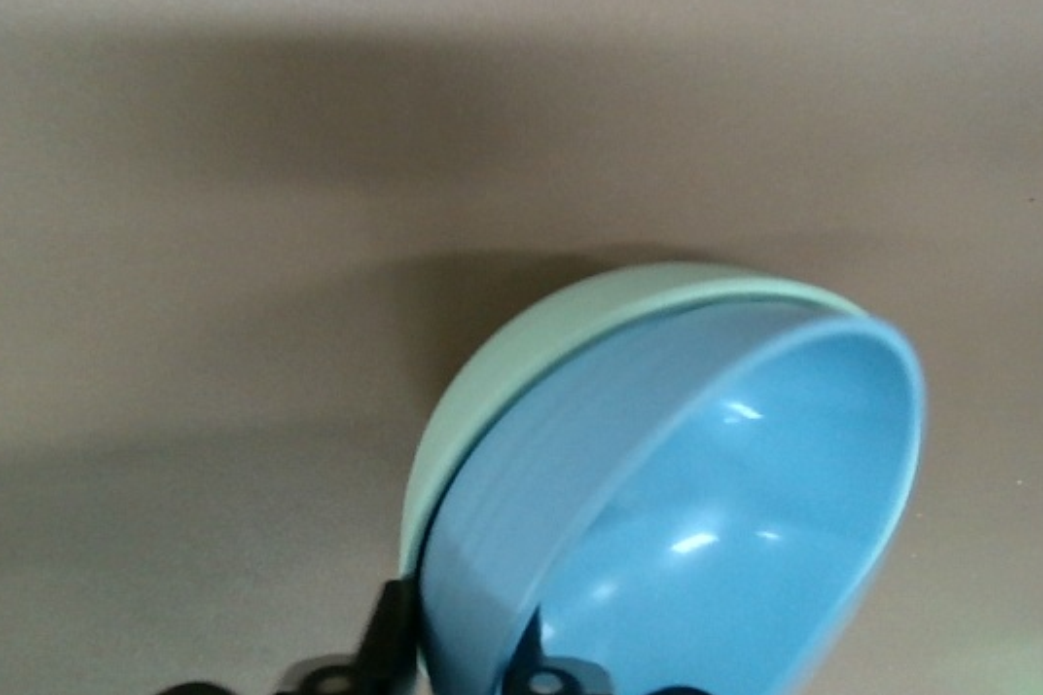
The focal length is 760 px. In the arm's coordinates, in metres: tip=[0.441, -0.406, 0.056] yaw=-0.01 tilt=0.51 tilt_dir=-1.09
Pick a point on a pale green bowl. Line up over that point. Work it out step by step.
Pale green bowl: pixel (539, 357)
Spot straight below the gripper: (412, 444)
Error right in the image ≈ 0.021 m
Error up in the image ≈ 0.060 m
Image right, in the arm's axes = (cos(yaw), sin(yaw)) = (cos(-0.01), sin(-0.01)) = (1.000, -0.010)
Image up, in the arm's axes = (-sin(yaw), cos(yaw)) = (0.010, 1.000)
Move = error right × image right + error up × image up = 0.021 × (1.000, -0.010) + 0.060 × (0.010, 1.000) = (0.022, 0.060) m
Target = tip + move = (0.441, -0.406) + (0.022, 0.060) = (0.463, -0.346) m
Distance to move = √(0.022² + 0.060²) = 0.064 m
Lined up to begin with (within 0.02 m)? 0.064 ≥ 0.02, so no
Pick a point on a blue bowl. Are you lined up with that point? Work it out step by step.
Blue bowl: pixel (736, 528)
Spot straight below the gripper: (412, 444)
Error right in the image ≈ 0.084 m
Error up in the image ≈ -0.017 m
Image right, in the arm's axes = (cos(yaw), sin(yaw)) = (cos(-0.01), sin(-0.01)) = (1.000, -0.010)
Image up, in the arm's axes = (-sin(yaw), cos(yaw)) = (0.010, 1.000)
Move = error right × image right + error up × image up = 0.084 × (1.000, -0.010) + (-0.017) × (0.010, 1.000) = (0.084, -0.018) m
Target = tip + move = (0.441, -0.406) + (0.084, -0.018) = (0.525, -0.424) m
Distance to move = √(0.084² + (-0.018)²) = 0.086 m
Lined up (within 0.02 m)? 0.086 ≥ 0.02, so no
